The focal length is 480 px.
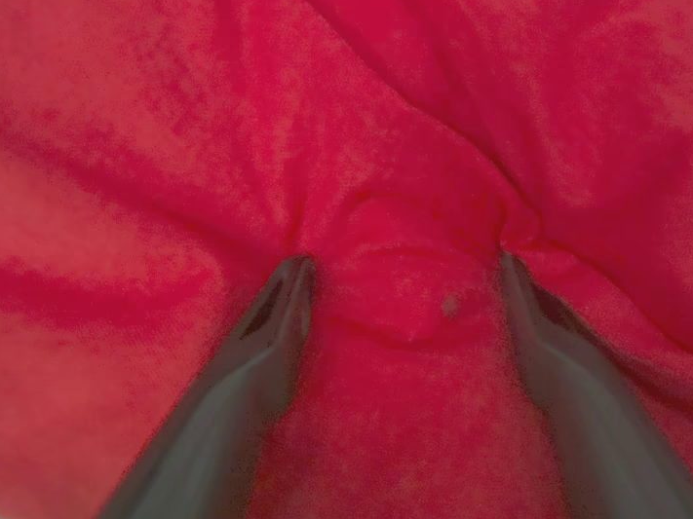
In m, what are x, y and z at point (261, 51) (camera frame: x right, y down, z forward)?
(-0.019, -0.047, 0.109)

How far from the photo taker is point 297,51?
0.11 m

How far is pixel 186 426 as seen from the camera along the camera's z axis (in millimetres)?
71

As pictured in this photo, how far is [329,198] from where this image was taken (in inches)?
4.15

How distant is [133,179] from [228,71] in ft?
0.10

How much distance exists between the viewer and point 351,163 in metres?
0.10

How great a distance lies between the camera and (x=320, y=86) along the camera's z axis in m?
0.11

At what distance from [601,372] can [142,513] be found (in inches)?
2.54

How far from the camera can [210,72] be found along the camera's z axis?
109 mm

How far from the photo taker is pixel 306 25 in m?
0.11

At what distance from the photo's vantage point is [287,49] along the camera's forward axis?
10.7cm

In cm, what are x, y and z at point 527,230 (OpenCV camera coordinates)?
(3.9, -0.6, 9.9)

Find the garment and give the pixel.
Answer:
[589, 92]
